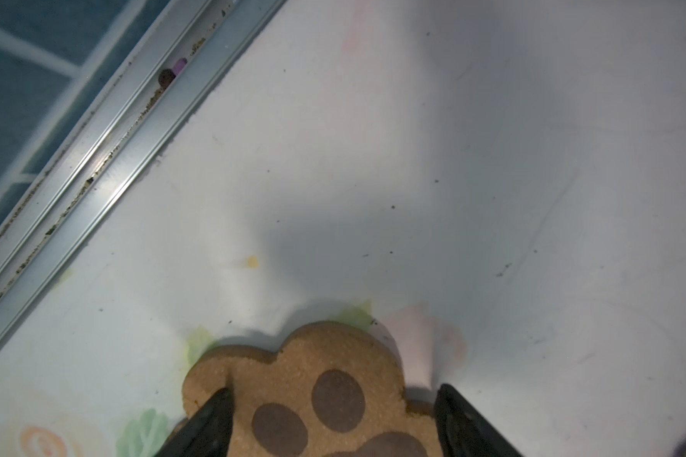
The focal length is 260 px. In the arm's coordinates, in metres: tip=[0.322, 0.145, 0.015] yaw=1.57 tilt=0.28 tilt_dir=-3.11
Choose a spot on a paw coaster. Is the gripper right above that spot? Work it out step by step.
Paw coaster: at (313, 390)
Where the gripper would land: (332, 381)
Error right in the image ≈ -0.007 m
Error up in the image ≈ -0.005 m
Image right, in the arm's axes = (cos(yaw), sin(yaw)) = (cos(1.57), sin(1.57)) = (0.001, 1.000)
Image up, in the arm's axes = (-sin(yaw), cos(yaw)) = (-1.000, 0.001)
Move = error right × image right + error up × image up = -0.007 × (0.001, 1.000) + (-0.005) × (-1.000, 0.001) = (0.005, -0.007) m
Target = tip + move = (0.322, 0.145) + (0.005, -0.007) = (0.327, 0.138) m
Distance to move = √(0.005² + (-0.007)²) = 0.009 m
Lined up (within 0.02 m)? 0.009 < 0.02, so yes
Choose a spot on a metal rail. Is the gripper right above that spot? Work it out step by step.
Metal rail: at (93, 163)
Where the gripper would land: (332, 381)
Error right in the image ≈ -0.083 m
Error up in the image ≈ 0.077 m
Image right, in the arm's axes = (cos(yaw), sin(yaw)) = (cos(1.57), sin(1.57)) = (0.001, 1.000)
Image up, in the arm's axes = (-sin(yaw), cos(yaw)) = (-1.000, 0.001)
Move = error right × image right + error up × image up = -0.083 × (0.001, 1.000) + 0.077 × (-1.000, 0.001) = (-0.077, -0.083) m
Target = tip + move = (0.322, 0.145) + (-0.077, -0.083) = (0.245, 0.062) m
Distance to move = √((-0.077)² + (-0.083)²) = 0.113 m
Lined up (within 0.02 m)? 0.113 ≥ 0.02, so no
